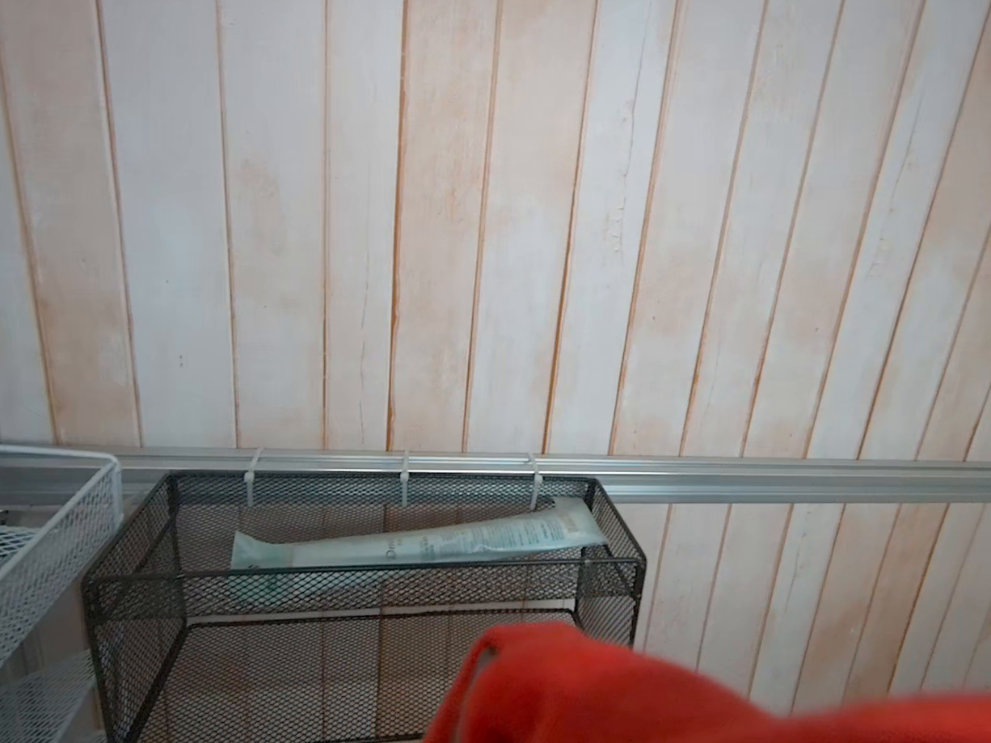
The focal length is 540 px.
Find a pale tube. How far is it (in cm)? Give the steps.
Position in the image: (419, 539)
Edge pixels: (231, 559), (597, 521)
Apparent size = √((597 − 231)² + (559 − 521)²) = 368 px
Physical size ≈ 25.2 cm
Distance from the camera = focal length × physical size / apparent size = 540 × 25.2 / 368 = 37.0 cm
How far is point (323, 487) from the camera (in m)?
0.420
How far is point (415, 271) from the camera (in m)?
0.431
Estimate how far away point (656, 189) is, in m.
0.455
